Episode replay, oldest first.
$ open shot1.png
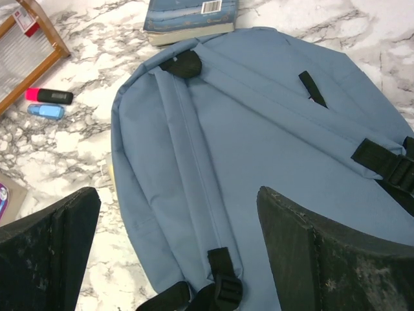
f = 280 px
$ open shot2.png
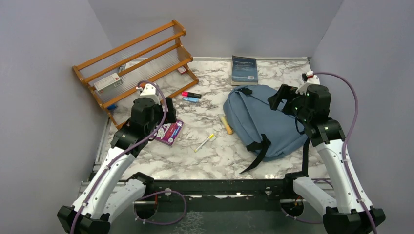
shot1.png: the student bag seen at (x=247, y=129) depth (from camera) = 371mm
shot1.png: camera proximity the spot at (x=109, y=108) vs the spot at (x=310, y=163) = The spot at (x=310, y=163)
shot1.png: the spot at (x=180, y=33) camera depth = 440mm
